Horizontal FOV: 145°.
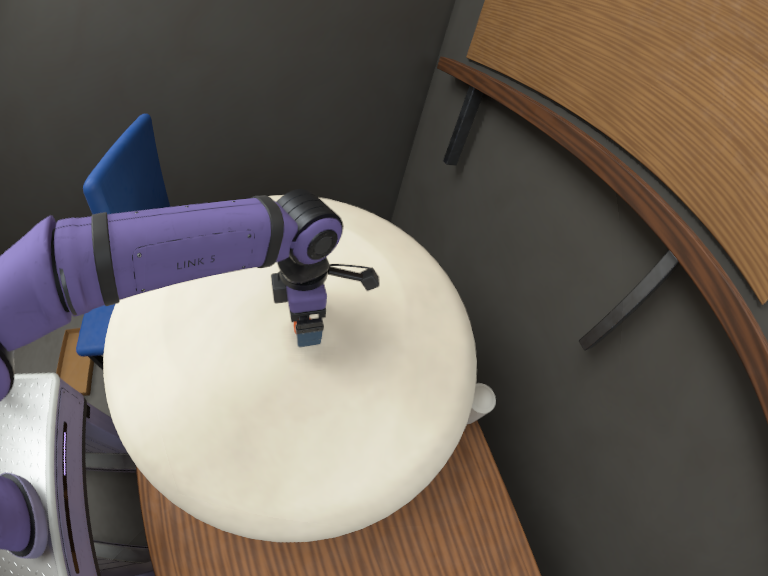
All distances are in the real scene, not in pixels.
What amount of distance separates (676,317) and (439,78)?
1.583 metres

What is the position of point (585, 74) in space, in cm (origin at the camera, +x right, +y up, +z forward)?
(63.4, 67.2, 64.0)

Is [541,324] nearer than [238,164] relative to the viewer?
Yes

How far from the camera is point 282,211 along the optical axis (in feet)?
0.993

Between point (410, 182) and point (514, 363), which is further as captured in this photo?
point (410, 182)

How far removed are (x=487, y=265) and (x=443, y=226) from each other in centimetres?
40.8

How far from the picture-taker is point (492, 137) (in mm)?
1145

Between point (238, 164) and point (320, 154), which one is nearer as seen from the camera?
point (238, 164)

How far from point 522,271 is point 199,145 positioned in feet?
5.704

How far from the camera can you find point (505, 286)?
1.227 meters

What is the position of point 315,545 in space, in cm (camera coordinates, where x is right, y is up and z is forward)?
(-16.4, -61.5, 53.0)

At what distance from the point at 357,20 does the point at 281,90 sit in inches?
21.08

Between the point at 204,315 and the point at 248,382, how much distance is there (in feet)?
0.531

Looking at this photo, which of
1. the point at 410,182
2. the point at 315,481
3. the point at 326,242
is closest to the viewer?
the point at 326,242

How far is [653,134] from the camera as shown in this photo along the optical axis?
507mm

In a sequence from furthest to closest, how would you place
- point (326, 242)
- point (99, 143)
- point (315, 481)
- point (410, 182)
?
point (410, 182)
point (99, 143)
point (315, 481)
point (326, 242)

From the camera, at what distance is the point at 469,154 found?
1313mm

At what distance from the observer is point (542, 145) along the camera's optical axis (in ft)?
2.995

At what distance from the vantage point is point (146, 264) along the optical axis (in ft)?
0.652

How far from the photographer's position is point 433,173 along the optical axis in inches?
64.47

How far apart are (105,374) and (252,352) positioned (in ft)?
1.119

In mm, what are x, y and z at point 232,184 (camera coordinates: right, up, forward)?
(-916, 625, 1610)

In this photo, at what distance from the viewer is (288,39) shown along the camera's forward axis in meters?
1.075
